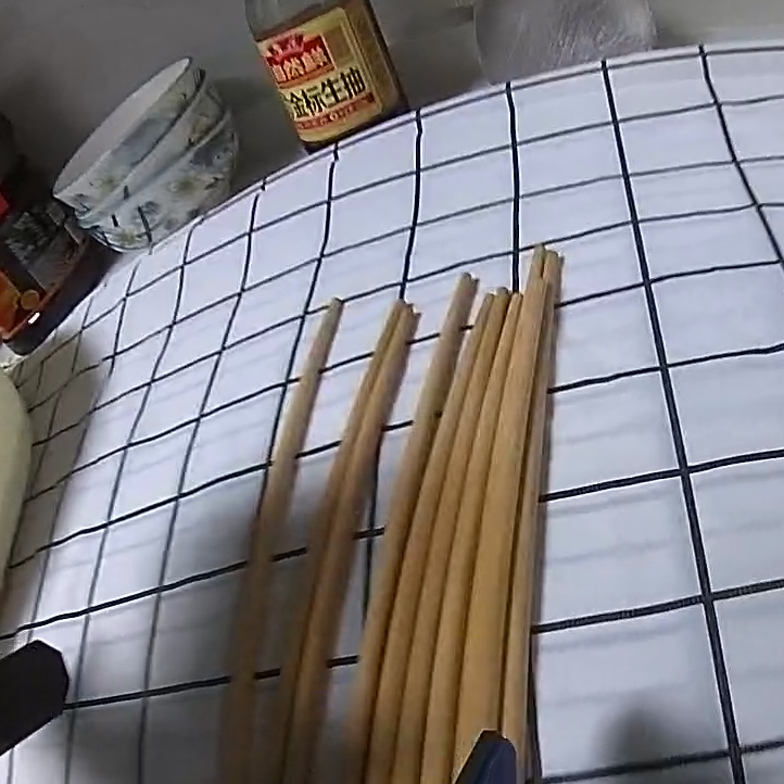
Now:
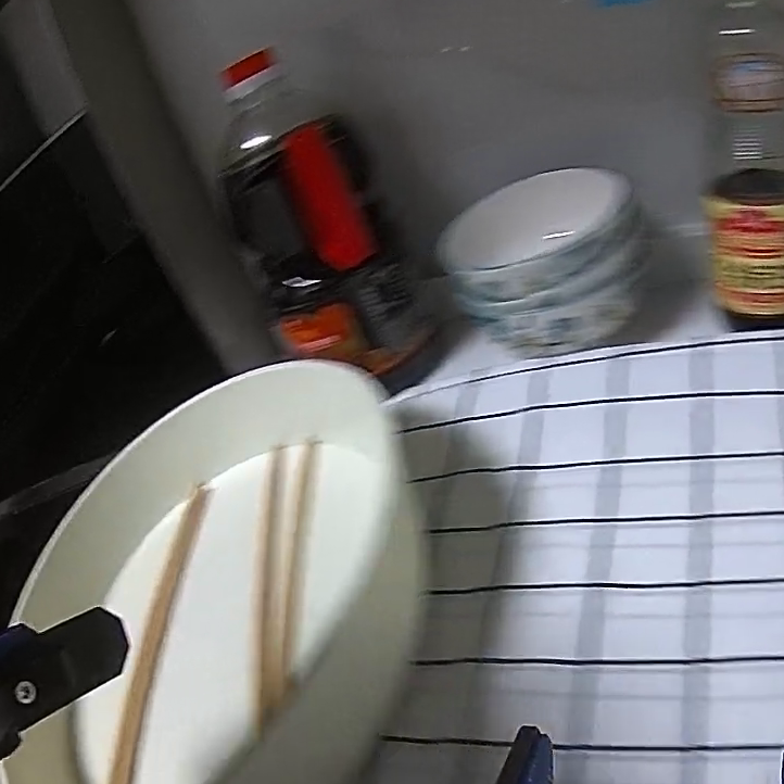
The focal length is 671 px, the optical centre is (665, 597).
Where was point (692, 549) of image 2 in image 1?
[212, 383]
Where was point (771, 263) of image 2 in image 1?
[319, 82]
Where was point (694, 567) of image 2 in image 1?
[206, 400]
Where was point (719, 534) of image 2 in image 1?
[234, 361]
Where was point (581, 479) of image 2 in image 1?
[150, 349]
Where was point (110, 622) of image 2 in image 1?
moved
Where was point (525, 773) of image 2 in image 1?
on the gripper
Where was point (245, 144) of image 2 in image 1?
out of view
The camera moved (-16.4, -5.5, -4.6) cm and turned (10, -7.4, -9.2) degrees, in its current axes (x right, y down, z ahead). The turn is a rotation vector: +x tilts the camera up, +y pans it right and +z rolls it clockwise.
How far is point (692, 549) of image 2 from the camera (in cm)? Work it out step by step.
Match in image 1: (212, 383)
Lens distortion: too large to triangulate
Estimated depth ≈ 31.5 cm
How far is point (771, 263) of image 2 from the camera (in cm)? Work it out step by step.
Match in image 1: (319, 82)
Lens distortion: too large to triangulate
Estimated depth ≈ 34.7 cm
